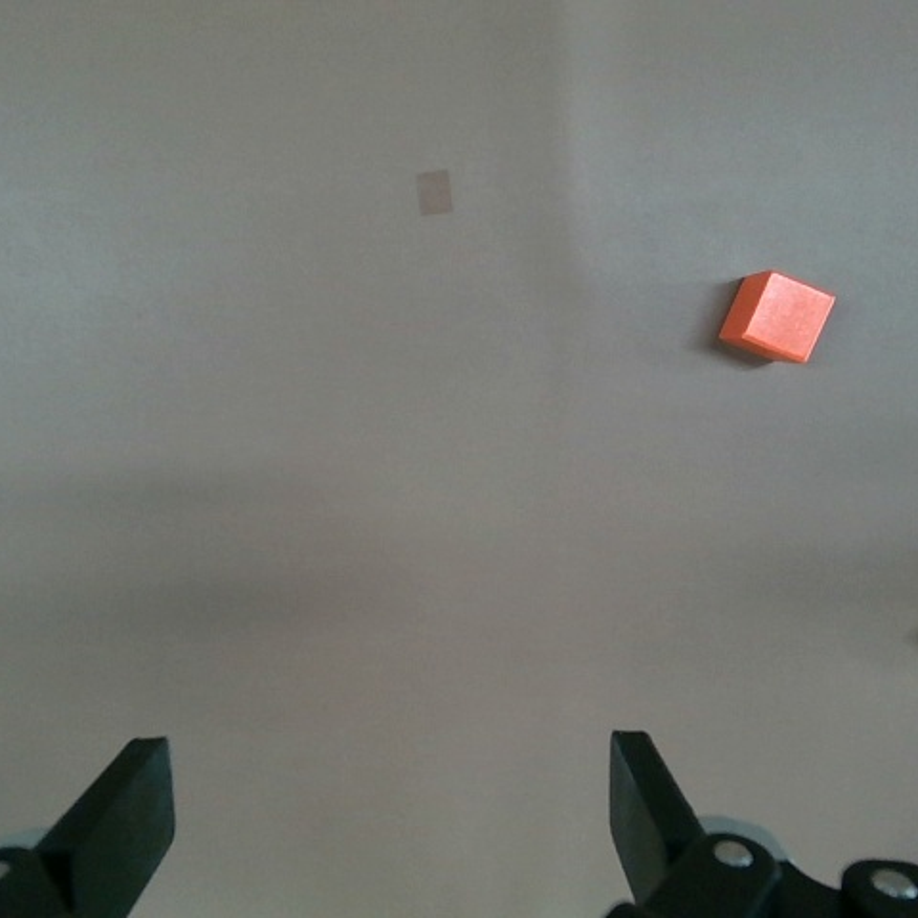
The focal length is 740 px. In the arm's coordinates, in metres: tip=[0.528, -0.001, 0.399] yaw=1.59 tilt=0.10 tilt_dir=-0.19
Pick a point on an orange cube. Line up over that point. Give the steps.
Orange cube: at (777, 314)
Going straight down, the gripper lands at: (439, 453)
Offset right in the image ≈ 0.230 m
Offset up in the image ≈ 0.098 m
Image right, in the arm's axes = (cos(yaw), sin(yaw)) = (cos(1.59), sin(1.59)) = (-0.019, 1.000)
Image up, in the arm's axes = (-sin(yaw), cos(yaw)) = (-1.000, -0.019)
Move = offset right · image right + offset up · image up = 0.230 · (-0.019, 1.000) + 0.098 · (-1.000, -0.019) = (-0.102, 0.228) m
Goal = tip + move = (0.528, -0.001) + (-0.102, 0.228) = (0.426, 0.227) m
Length of the move = √((-0.102)² + 0.228²) = 0.250 m
Lined up already (within 0.02 m)? 0.250 ≥ 0.02, so no
